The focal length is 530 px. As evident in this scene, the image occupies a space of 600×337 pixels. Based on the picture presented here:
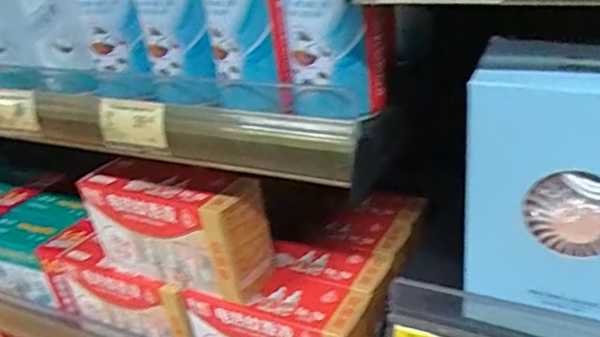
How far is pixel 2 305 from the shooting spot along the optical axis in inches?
29.72

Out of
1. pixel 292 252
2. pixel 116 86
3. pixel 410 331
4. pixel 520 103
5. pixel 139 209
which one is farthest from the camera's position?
pixel 292 252

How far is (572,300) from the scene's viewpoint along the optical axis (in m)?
0.327

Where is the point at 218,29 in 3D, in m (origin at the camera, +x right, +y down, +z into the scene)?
(-0.054, -0.094, 0.371)

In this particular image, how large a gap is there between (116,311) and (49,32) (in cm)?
30.6

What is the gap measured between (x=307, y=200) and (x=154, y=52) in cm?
27.6

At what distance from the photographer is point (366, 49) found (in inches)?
13.34

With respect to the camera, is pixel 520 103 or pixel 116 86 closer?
pixel 520 103

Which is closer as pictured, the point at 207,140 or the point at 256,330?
the point at 207,140

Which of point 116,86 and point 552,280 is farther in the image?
point 116,86

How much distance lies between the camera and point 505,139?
11.97 inches

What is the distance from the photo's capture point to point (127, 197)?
1.712 feet

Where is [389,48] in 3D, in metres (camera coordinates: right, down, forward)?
(0.076, -0.101, 0.445)

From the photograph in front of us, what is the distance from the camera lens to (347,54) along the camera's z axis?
33.8 centimetres

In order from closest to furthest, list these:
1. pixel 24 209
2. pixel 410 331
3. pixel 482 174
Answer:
pixel 482 174 → pixel 410 331 → pixel 24 209

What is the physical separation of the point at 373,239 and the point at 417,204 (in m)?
0.082

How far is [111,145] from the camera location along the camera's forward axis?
1.469 feet

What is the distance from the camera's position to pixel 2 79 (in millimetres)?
530

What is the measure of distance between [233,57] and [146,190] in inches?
7.78

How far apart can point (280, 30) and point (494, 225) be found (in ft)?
0.630

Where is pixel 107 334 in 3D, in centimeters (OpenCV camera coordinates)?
(-22.3, 19.5, 64.2)

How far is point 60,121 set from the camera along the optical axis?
47.8 centimetres

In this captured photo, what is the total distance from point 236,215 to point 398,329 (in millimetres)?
175
